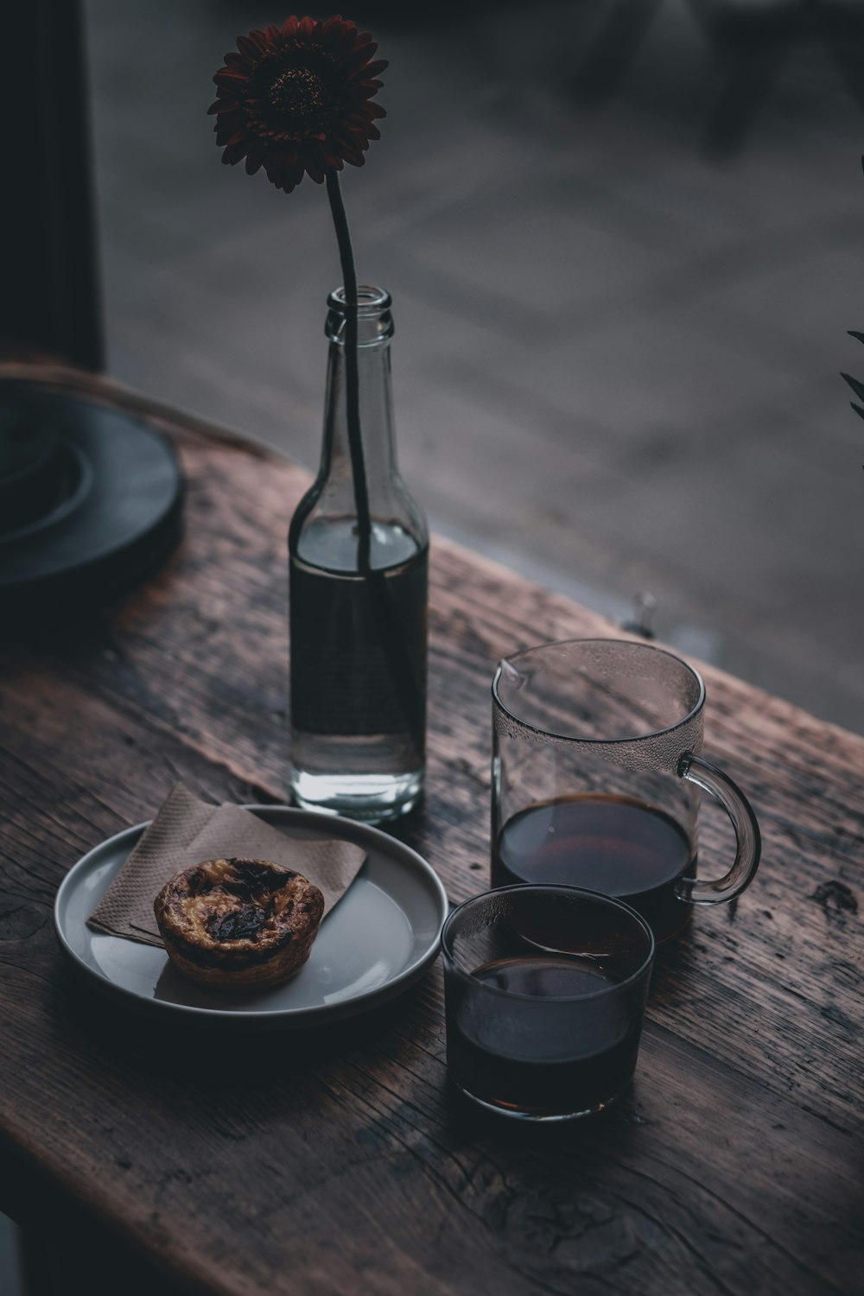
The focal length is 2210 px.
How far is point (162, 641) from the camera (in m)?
1.15
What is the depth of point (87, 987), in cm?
89.5
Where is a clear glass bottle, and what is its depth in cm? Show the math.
Pixel: (358, 598)
Edges: (358, 816), (362, 290)
Size in pixels = √((362 - 358)² + (816 - 290)²) = 526 px
Real size ≈ 23.1 cm
Depth = focal length · real size / size in pixels = 2210 · 23.1 / 526 = 97.1 cm
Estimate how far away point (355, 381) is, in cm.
91.9
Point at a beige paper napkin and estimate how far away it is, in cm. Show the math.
Pixel: (212, 840)
Edges: (105, 892), (362, 848)
Size in pixels = √((362 - 105)² + (892 - 848)²) = 261 px
Real size ≈ 11.2 cm
Depth = focal length · real size / size in pixels = 2210 · 11.2 / 261 = 94.8 cm
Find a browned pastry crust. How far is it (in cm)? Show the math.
Pixel: (238, 922)
Edges: (155, 919), (320, 922)
Size in pixels = √((320 - 155)² + (922 - 919)²) = 165 px
Real size ≈ 6.6 cm
Depth = focal length · real size / size in pixels = 2210 · 6.6 / 165 = 88.4 cm
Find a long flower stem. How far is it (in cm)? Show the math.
Pixel: (363, 492)
Edges: (327, 176), (420, 752)
Size in pixels = √((420 - 327)² + (752 - 176)²) = 583 px
Real size ≈ 25.4 cm
Depth = focal length · real size / size in pixels = 2210 · 25.4 / 583 = 96.3 cm
